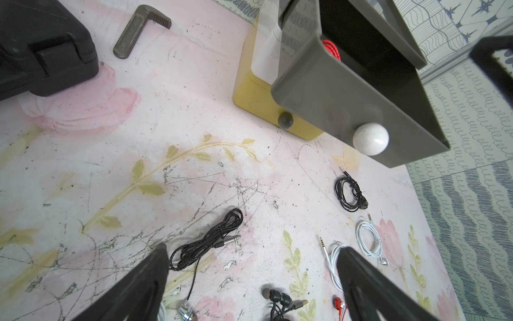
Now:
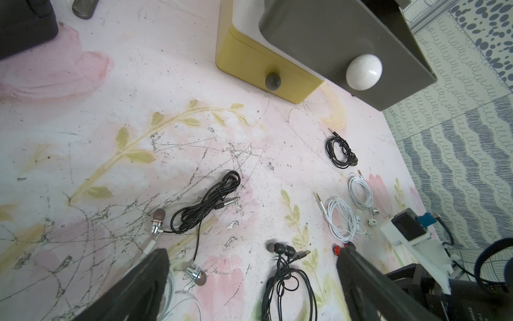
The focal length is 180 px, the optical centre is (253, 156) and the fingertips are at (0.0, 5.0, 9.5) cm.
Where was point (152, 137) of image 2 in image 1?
[165, 170]
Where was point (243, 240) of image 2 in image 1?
[239, 282]
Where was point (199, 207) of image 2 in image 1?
[199, 246]
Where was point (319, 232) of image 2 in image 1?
[320, 280]
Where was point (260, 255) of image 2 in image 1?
[254, 300]
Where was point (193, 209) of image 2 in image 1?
[193, 247]
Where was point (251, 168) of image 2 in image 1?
[255, 206]
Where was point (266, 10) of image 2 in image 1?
[277, 79]
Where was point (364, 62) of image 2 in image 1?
[370, 132]
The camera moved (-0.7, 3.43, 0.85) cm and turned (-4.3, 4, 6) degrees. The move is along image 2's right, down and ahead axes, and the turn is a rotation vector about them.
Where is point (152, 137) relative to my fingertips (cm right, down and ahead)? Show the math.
Same point in image 1: (165, 170)
Lens distortion: small, but non-square pixels can throw off triangulation
Depth by eye ≈ 22.1 cm
Right of the camera ≈ -12.3 cm
Down from the camera ≈ -2.2 cm
From the fingertips = (right, down, depth) − fingertips = (-12.3, -2.2, 22.1) − (0.0, 5.0, 9.5) = (-12.3, -7.2, 12.6) cm
If I closed now, would that point be between the fingertips? no
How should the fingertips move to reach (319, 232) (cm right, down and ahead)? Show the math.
Same point in image 1: (320, 280)
Lens distortion: small, but non-square pixels can throw off triangulation
Depth by eye ≈ 30.2 cm
Right of the camera ≈ 11.2 cm
Down from the camera ≈ 12.0 cm
From the fingertips = (right, down, depth) − fingertips = (11.2, 12.0, 30.2) − (0.0, 5.0, 9.5) = (11.2, 7.0, 20.7) cm
If I closed now, would that point be between the fingertips? no
